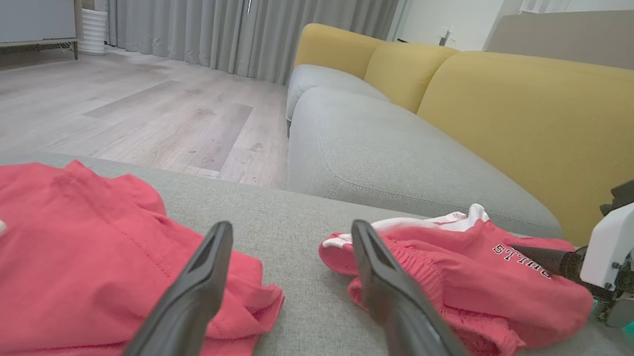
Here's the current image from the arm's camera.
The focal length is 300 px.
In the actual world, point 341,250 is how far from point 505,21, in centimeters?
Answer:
185.1 cm
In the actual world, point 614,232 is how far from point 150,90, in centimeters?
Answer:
223.4 cm
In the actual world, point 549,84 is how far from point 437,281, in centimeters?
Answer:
95.4 cm
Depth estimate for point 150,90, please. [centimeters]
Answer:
193.6 cm
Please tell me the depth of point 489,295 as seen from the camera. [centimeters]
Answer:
18.3 cm
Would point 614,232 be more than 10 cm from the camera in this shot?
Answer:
Yes
